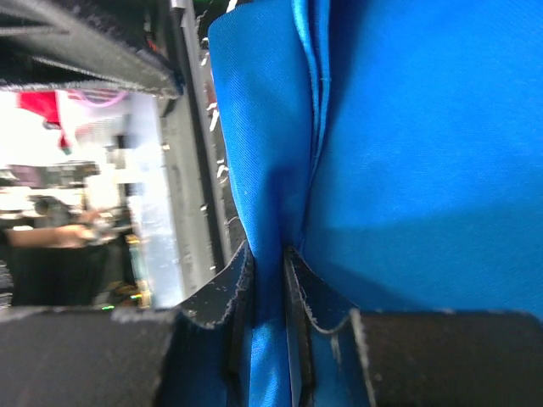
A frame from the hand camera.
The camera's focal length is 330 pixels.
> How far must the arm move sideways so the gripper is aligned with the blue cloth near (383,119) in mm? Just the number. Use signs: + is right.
+37
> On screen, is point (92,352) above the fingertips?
no
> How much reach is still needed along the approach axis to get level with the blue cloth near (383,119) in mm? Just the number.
8
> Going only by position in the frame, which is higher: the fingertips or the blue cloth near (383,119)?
the blue cloth near (383,119)
